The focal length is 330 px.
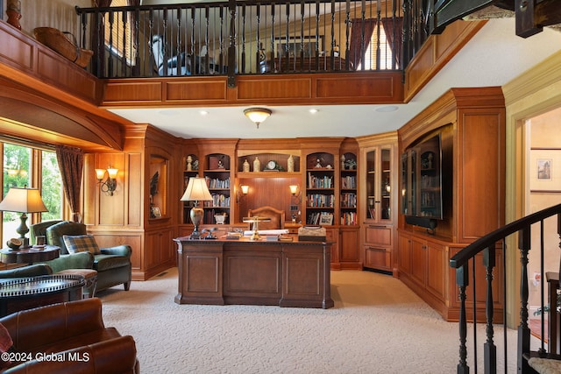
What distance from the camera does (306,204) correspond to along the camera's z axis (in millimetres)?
6625

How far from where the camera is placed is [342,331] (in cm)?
336

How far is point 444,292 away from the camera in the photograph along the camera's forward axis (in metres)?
3.81

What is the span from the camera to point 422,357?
9.24 feet

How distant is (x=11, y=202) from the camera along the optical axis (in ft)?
11.8

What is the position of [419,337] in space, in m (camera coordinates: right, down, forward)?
(1.36, 1.47, 3.23)

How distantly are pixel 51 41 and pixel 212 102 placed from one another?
1791 mm

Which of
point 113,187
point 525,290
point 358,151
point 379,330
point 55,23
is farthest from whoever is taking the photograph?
point 358,151

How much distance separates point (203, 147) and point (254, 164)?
1093 millimetres

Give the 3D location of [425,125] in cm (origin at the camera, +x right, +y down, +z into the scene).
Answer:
(200, -84, 454)

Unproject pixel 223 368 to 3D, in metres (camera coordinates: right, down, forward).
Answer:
(-0.45, 1.44, 2.63)

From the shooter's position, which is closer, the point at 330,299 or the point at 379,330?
the point at 379,330

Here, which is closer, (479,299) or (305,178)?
(479,299)

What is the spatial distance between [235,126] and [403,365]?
4.09 meters

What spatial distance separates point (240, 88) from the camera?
4.11 meters

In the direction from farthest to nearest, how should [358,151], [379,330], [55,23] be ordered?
[358,151]
[55,23]
[379,330]

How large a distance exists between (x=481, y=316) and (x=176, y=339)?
3258 millimetres

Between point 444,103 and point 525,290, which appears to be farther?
point 444,103

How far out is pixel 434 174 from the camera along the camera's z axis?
4.08m

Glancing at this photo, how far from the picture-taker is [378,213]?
613 centimetres

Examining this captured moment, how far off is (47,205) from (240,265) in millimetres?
3443

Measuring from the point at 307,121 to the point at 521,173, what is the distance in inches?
110

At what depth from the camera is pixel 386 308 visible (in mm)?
4082
